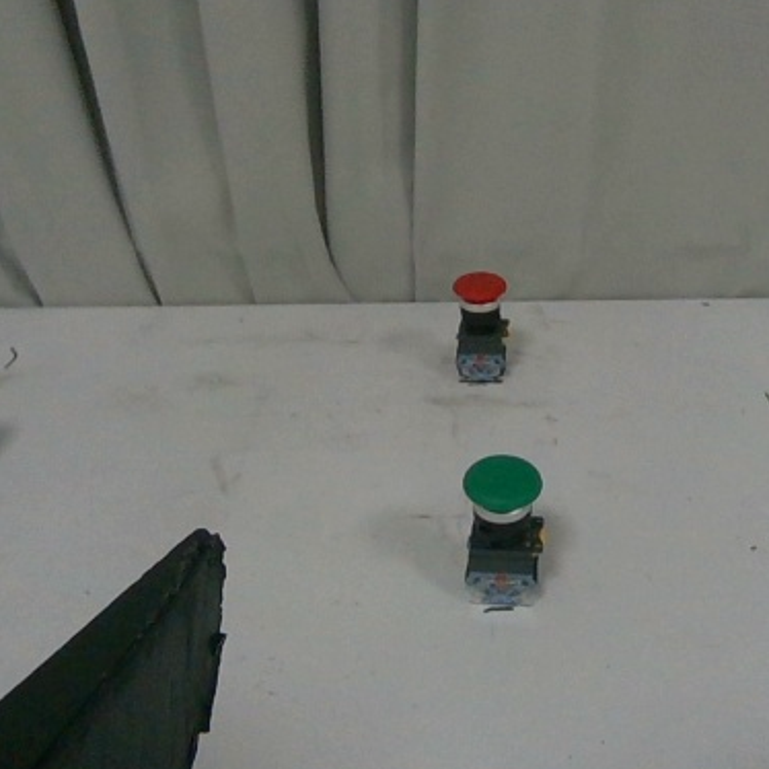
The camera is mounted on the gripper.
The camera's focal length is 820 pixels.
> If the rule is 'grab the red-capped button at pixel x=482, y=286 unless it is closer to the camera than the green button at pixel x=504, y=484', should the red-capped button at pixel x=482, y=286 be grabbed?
yes
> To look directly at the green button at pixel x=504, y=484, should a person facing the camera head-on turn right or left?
left
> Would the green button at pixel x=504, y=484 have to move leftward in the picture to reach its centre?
yes
